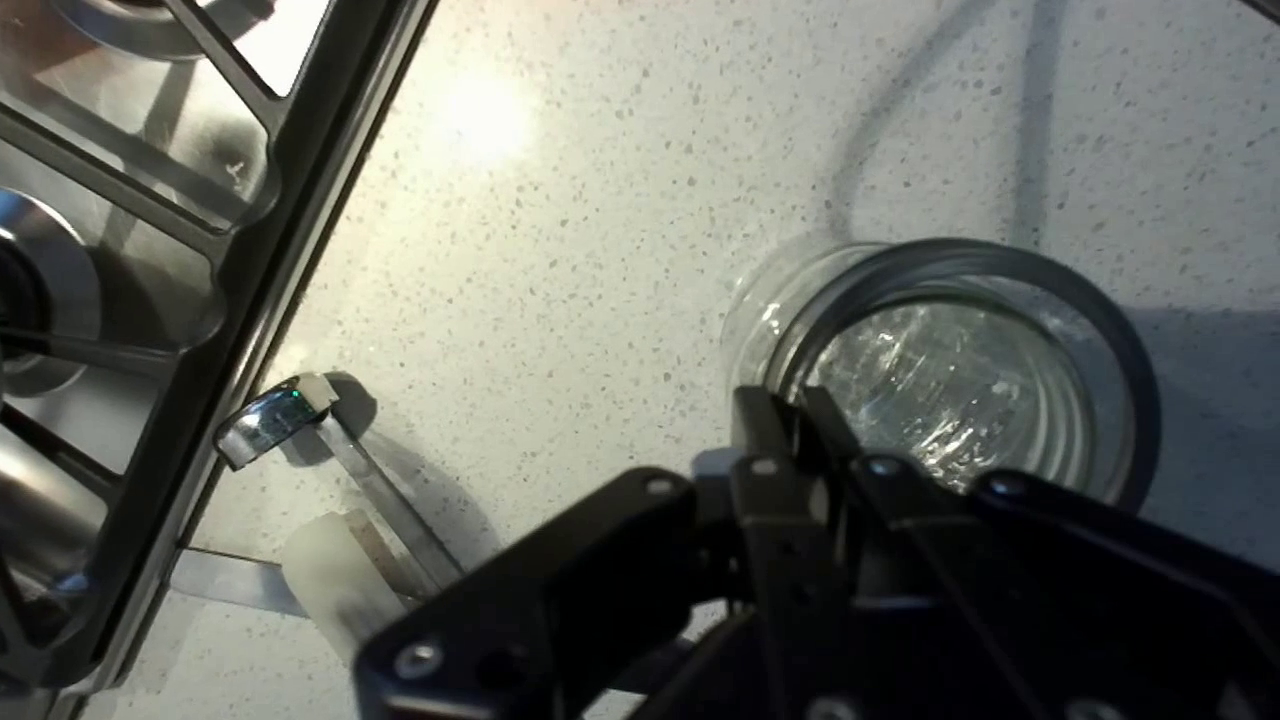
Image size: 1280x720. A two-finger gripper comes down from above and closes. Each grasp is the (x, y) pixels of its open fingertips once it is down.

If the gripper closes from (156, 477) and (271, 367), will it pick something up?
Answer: No

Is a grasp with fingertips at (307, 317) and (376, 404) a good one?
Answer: No

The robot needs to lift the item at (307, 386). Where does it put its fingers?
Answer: [[257, 374], [317, 445]]

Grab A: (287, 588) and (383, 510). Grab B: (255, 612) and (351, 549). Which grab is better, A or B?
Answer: A

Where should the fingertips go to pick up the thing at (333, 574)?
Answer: [[287, 513], [383, 625]]

